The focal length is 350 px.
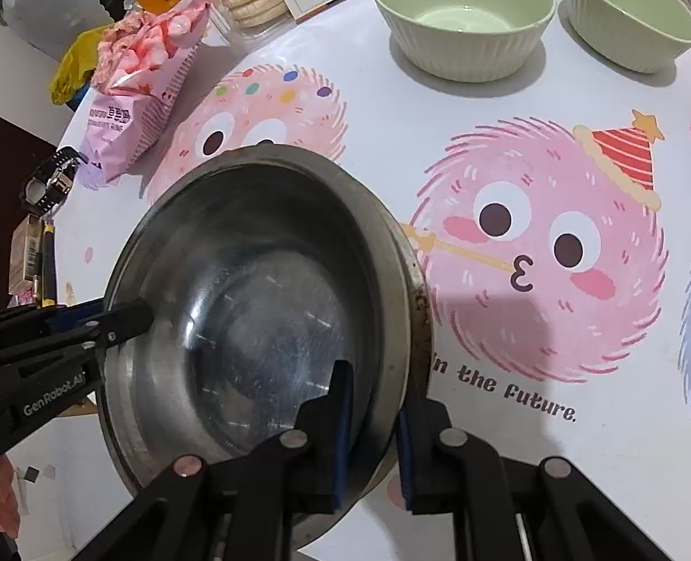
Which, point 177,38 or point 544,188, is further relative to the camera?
point 177,38

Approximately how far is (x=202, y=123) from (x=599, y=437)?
358 millimetres

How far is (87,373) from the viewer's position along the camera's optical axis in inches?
4.34

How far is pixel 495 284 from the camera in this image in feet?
0.557

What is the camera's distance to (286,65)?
23.6 cm

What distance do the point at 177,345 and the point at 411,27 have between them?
22.9cm

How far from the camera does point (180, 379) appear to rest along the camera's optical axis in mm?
186

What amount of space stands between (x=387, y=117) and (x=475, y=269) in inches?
4.39

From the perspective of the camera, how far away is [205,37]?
0.278 metres

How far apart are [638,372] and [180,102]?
1.339 feet

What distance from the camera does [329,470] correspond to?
0.235 feet

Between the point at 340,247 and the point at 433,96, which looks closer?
the point at 340,247

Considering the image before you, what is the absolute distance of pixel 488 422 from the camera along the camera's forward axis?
0.521 ft

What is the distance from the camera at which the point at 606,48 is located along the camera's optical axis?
0.501 feet

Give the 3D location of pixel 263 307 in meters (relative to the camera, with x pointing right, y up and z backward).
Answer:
(-0.044, -0.015, -0.182)

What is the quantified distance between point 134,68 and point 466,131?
24.8 cm

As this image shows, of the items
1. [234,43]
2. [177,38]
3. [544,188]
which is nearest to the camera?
[544,188]

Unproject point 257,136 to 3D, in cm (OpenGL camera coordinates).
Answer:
(-6.5, 10.4, -22.8)

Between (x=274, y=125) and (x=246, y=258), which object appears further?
(x=274, y=125)

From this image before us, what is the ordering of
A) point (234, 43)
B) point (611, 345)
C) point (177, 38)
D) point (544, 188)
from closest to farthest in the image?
point (611, 345) → point (544, 188) → point (177, 38) → point (234, 43)

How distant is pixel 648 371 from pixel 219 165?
26.2cm

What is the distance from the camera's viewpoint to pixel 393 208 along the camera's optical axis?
0.192 m

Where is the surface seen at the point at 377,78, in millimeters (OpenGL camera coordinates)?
(20, 142, -211)
